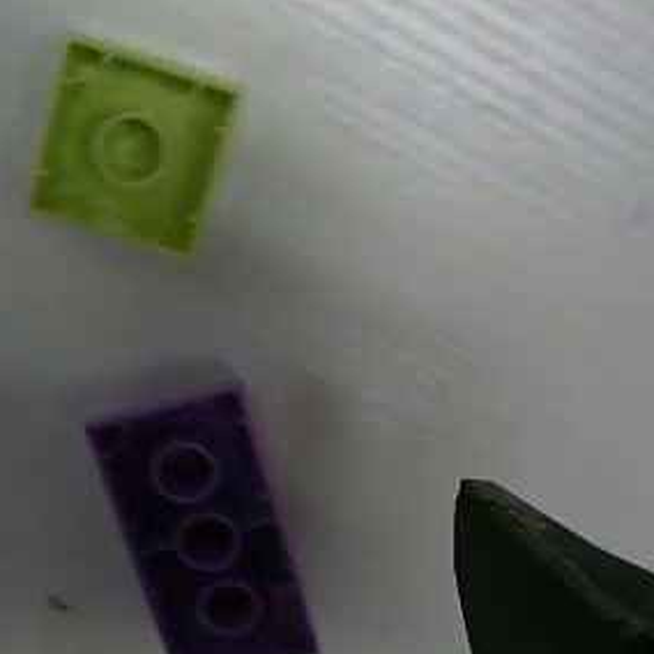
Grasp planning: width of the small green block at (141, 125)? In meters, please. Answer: 0.034
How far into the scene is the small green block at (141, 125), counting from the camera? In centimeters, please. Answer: 17.7
